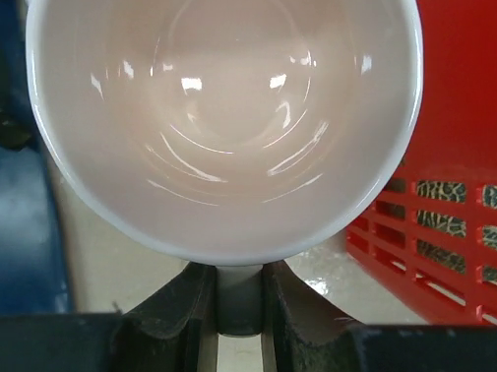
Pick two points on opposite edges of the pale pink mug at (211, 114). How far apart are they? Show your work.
Actual span ≈ 8.7 cm
Edges: (34, 114), (416, 114)
Apparent span = 416 - 34 = 382 px
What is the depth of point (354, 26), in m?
0.10
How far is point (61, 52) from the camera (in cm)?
9.1
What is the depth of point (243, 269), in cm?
11.5
